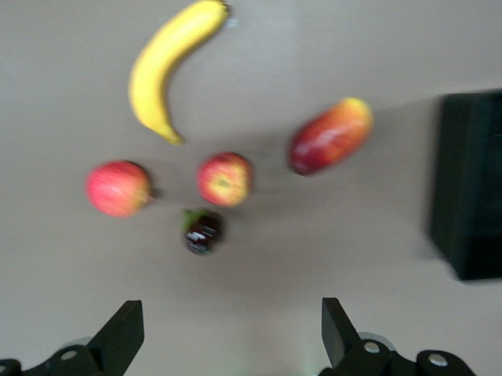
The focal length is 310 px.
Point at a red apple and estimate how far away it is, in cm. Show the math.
Position in the image: (223, 176)
Edge pixels: (197, 178), (251, 178)
Apparent size = 251 − 197 = 54 px
Real size ≈ 7.1 cm
Depth = focal length × real size / apparent size = 310 × 7.1 / 54 = 40.8 cm
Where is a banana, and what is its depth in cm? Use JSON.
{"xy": [190, 27], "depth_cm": 35.0}
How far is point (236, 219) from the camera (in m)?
0.48
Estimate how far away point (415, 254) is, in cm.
48.9
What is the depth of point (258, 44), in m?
0.39
